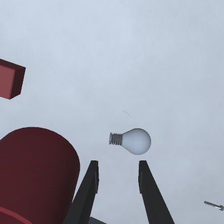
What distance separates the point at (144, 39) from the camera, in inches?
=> 6.4 inches.
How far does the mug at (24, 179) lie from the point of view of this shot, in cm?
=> 12.4 centimeters.
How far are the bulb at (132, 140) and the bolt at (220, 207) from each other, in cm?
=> 14.7 centimeters.
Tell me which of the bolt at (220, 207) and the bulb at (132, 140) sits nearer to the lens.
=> The bulb.
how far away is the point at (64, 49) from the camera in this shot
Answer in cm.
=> 16.6 centimeters.
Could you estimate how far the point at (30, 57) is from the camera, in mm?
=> 168 millimeters.
